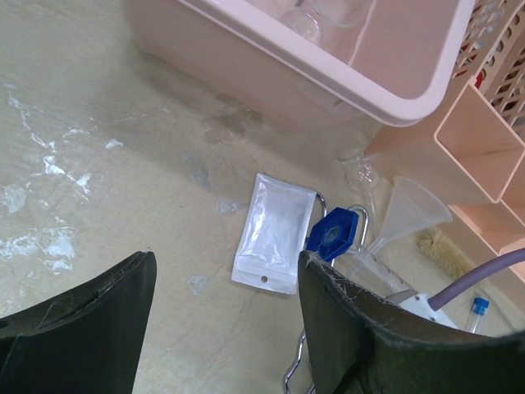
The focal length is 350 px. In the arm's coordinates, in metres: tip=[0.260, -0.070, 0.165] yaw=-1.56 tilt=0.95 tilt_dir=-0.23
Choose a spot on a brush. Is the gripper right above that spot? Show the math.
Brush: at (442, 250)
Where the gripper would land: (175, 244)
Gap right in the image ≈ 0.284 m
Gap up in the image ≈ -0.009 m
Image right, in the arm's axes = (cos(yaw), sin(yaw)) = (cos(-1.56), sin(-1.56)) = (0.011, -1.000)
Image up, in the arm's axes = (-sin(yaw), cos(yaw)) = (1.000, 0.011)
Move = gap right × image right + gap up × image up = 0.284 × (0.011, -1.000) + (-0.009) × (1.000, 0.011) = (-0.006, -0.284) m
Goal = tip + move = (0.260, -0.070) + (-0.006, -0.284) = (0.254, -0.354) m
Length of the move = √((-0.006)² + (-0.284)²) = 0.284 m
Lined up (within 0.02 m)? 0.284 ≥ 0.02, so no
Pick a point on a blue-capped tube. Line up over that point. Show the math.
Blue-capped tube: at (478, 308)
Where the gripper would land: (175, 244)
Gap right in the image ≈ 0.328 m
Gap up in the image ≈ -0.073 m
Image right, in the arm's axes = (cos(yaw), sin(yaw)) = (cos(-1.56), sin(-1.56)) = (0.011, -1.000)
Image up, in the arm's axes = (-sin(yaw), cos(yaw)) = (1.000, 0.011)
Move = gap right × image right + gap up × image up = 0.328 × (0.011, -1.000) + (-0.073) × (1.000, 0.011) = (-0.069, -0.329) m
Goal = tip + move = (0.260, -0.070) + (-0.069, -0.329) = (0.191, -0.399) m
Length of the move = √((-0.069)² + (-0.329)²) = 0.336 m
Lined up already (within 0.02 m)? 0.336 ≥ 0.02, so no
